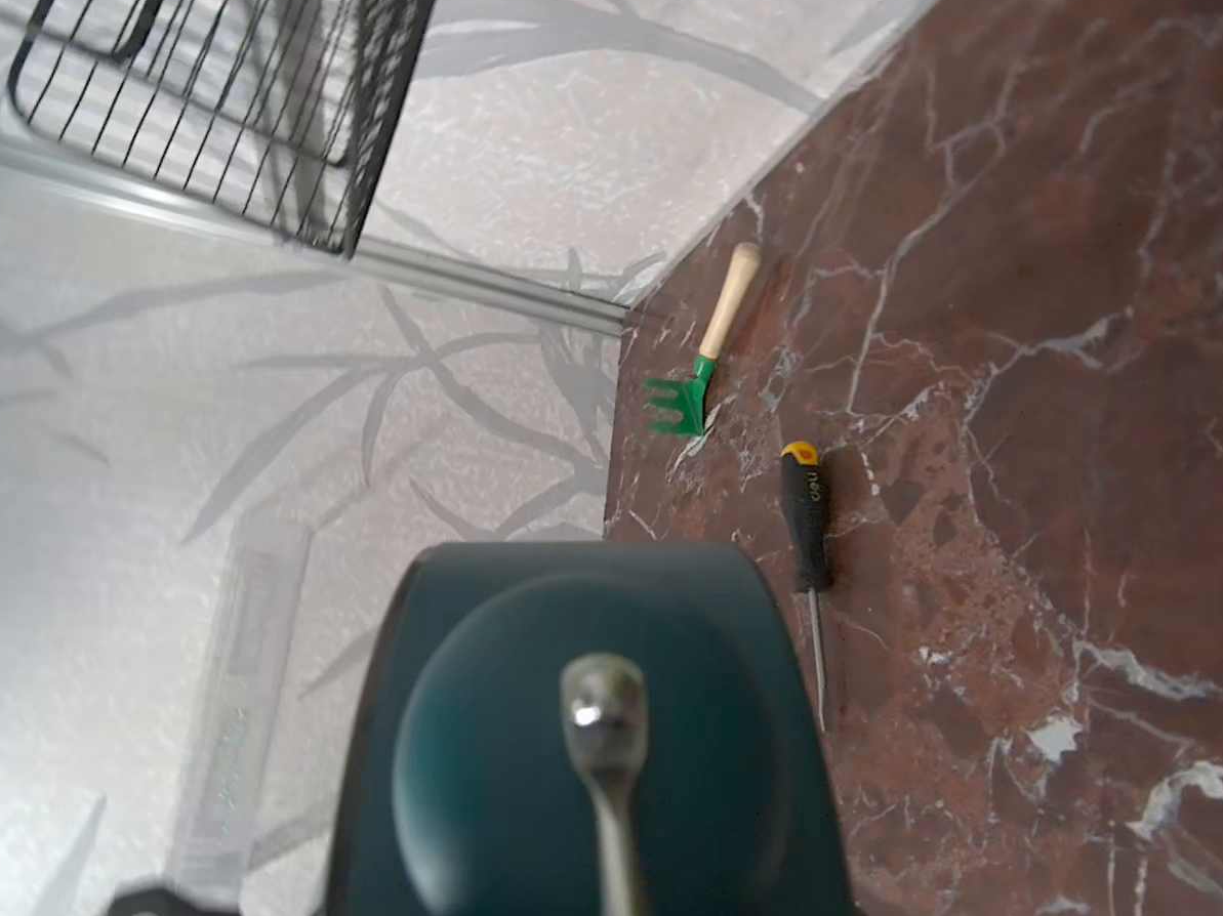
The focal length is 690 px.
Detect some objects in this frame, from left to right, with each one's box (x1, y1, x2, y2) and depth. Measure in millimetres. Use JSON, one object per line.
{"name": "green hand rake", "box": [645, 243, 762, 436], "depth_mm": 608}
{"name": "black yellow screwdriver", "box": [780, 442, 830, 734], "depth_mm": 415}

